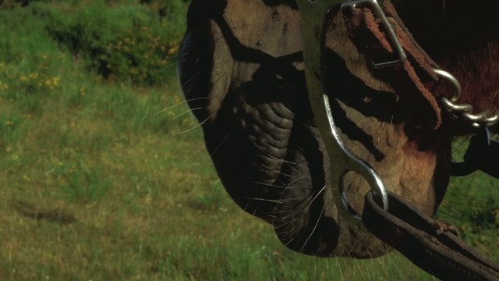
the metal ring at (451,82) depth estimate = 79.8 centimetres.
